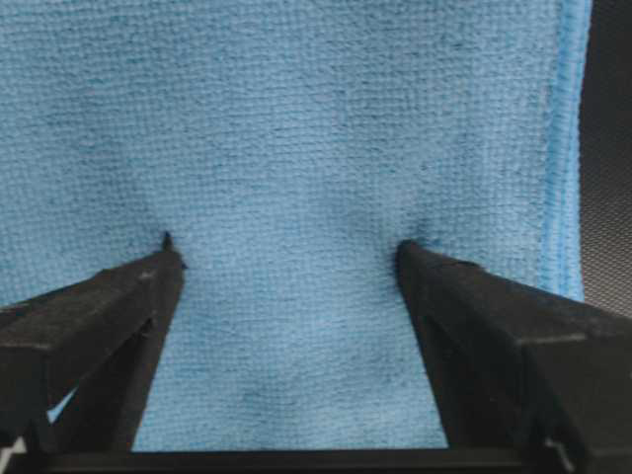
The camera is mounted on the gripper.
| depth of the blue towel at 297,129 | 0.13 meters |
| distance from the blue towel at 297,129 to the point at 221,77 | 0.02 meters |
| Euclidean distance the point at 341,147 to the point at 63,213 | 0.06 meters |
| d(the point at 520,81, the point at 28,149) | 0.10 meters |
| Euclidean distance the point at 348,130 to the point at 489,74 | 0.03 meters |
| lens-to-point at 28,149 distance | 0.13 meters |
